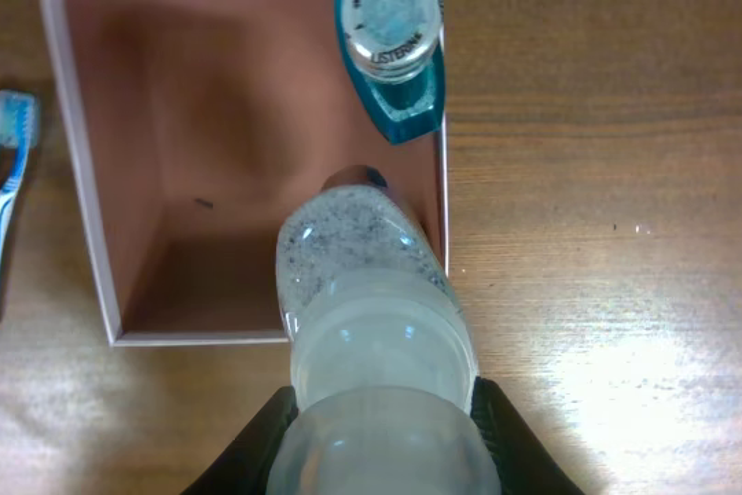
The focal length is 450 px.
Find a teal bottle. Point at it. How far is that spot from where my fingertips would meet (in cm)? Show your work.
Where the fingertips would meet: at (361, 409), depth ≈ 9.5 cm
Teal bottle: at (395, 55), depth ≈ 13.7 cm
Ahead = object depth - fingertip depth = 13.7 - 9.5 = 4.2 cm
Right of the fingertips ≈ 1.0 cm
Down from the fingertips ≈ -9.3 cm
Distance = sqrt(ahead^2 + right^2 + down^2) = sqrt(4.2^2 + 1.0^2 + (-9.3)^2) = 10.3 cm
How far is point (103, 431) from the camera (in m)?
0.373
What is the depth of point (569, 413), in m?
0.354
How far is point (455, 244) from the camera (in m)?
0.328
